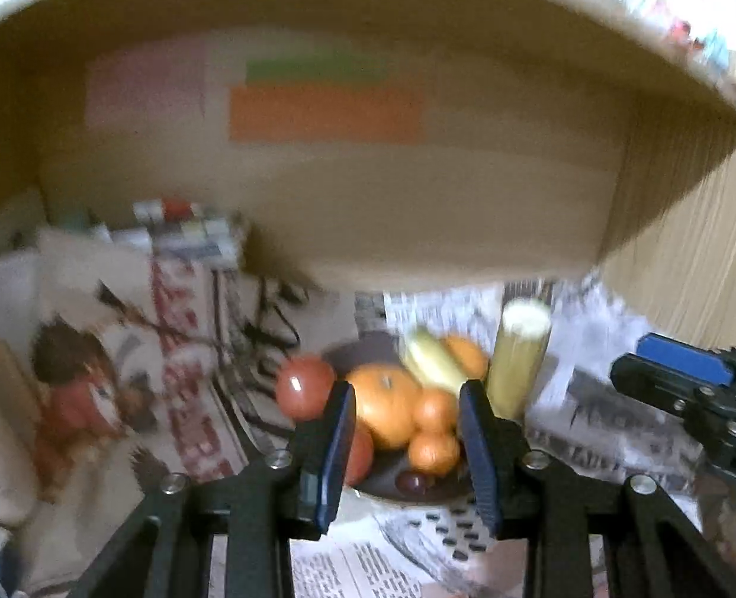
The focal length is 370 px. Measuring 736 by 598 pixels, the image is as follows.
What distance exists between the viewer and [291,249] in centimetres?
40.5

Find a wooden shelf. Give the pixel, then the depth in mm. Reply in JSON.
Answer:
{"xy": [409, 201], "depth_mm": 404}

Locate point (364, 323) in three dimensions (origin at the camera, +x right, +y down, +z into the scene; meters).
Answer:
(-0.004, 0.029, 0.431)

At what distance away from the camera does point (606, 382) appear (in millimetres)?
339

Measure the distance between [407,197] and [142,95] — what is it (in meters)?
0.322

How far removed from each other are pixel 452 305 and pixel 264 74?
14.13 inches

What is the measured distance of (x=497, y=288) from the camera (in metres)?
0.479

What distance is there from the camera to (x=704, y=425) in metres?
0.083

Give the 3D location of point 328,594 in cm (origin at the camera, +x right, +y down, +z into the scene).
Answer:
(-3.0, 17.4, 16.3)

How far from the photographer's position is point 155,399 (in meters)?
0.276

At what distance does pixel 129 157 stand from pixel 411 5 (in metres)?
0.315

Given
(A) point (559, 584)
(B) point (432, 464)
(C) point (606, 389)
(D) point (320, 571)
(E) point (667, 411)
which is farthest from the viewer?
(C) point (606, 389)

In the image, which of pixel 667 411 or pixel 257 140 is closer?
pixel 667 411

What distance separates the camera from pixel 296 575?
0.173 meters

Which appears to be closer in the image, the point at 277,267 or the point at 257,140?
the point at 257,140

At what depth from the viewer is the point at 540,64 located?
33.2 centimetres

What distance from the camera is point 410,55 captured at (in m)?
0.317

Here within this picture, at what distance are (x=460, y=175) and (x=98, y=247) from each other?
380mm
